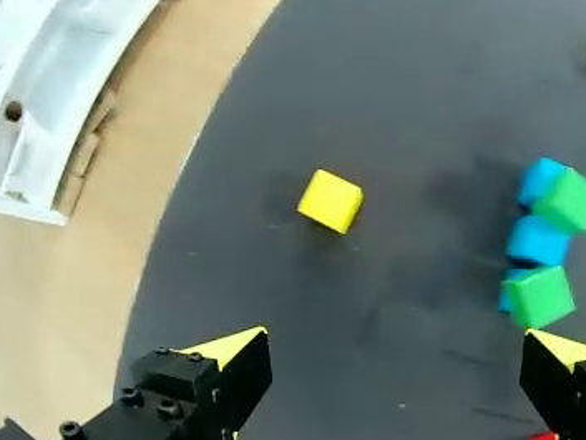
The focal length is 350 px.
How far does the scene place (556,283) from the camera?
0.152 m

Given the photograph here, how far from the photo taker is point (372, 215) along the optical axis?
241mm

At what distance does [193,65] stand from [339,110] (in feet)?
3.592

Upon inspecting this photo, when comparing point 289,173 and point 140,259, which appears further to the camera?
point 140,259

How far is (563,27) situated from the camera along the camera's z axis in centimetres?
21.6

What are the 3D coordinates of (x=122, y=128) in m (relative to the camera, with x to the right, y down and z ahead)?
(-0.680, -0.327, 1.204)

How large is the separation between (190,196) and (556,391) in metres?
0.271

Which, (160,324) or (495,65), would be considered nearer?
(495,65)

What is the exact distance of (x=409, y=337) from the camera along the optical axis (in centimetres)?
22.4

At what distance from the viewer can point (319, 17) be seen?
275 millimetres

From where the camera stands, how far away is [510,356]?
7.98 inches

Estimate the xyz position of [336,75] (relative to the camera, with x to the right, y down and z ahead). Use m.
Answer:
(0.030, -0.115, 0.263)

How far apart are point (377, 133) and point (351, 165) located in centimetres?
3.1

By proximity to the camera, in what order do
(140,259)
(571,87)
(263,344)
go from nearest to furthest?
(263,344) < (571,87) < (140,259)

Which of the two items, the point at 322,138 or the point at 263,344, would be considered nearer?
the point at 263,344

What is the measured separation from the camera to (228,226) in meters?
0.267

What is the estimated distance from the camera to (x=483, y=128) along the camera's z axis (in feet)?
0.747

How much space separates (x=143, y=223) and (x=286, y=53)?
0.989m

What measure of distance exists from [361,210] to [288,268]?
6.7 centimetres

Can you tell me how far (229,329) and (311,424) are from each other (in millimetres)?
93

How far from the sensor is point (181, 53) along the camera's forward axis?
118.3 centimetres

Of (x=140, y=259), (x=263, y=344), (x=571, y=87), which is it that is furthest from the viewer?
(x=140, y=259)

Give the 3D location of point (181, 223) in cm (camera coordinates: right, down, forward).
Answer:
(-9.2, 0.3, 27.8)
